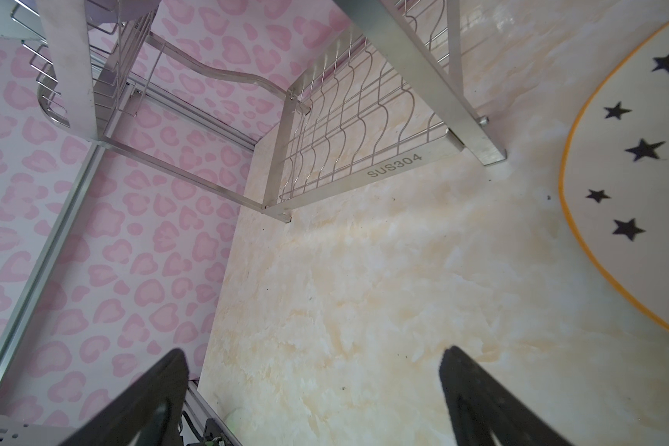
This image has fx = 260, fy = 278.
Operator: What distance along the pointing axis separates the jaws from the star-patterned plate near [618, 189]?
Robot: ~3.8 inches
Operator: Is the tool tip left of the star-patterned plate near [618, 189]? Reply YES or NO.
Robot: YES
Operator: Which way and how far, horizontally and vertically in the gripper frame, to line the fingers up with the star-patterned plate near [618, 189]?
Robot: 8.1 inches right and 1.0 inches up
